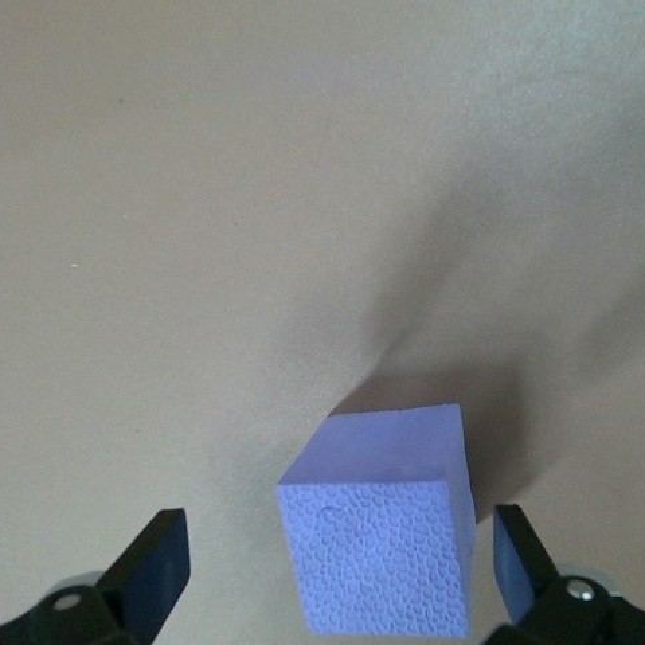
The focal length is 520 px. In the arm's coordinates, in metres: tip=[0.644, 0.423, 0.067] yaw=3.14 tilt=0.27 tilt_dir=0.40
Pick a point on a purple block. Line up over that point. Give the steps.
Purple block: at (375, 497)
Where the gripper would land: (350, 498)
Offset right in the image ≈ 0.009 m
Offset up in the image ≈ 0.002 m
Image right, in the arm's axes = (cos(yaw), sin(yaw)) = (cos(3.14), sin(3.14)) = (-1.000, 0.002)
Image up, in the arm's axes = (-sin(yaw), cos(yaw)) = (-0.002, -1.000)
Move = offset right × image right + offset up × image up = 0.009 × (-1.000, 0.002) + 0.002 × (-0.002, -1.000) = (-0.009, -0.002) m
Target = tip + move = (0.644, 0.423) + (-0.009, -0.002) = (0.635, 0.421) m
Distance to move = √((-0.009)² + (-0.002)²) = 0.009 m
Lined up before the move (within 0.02 m)? 0.009 < 0.02, so yes
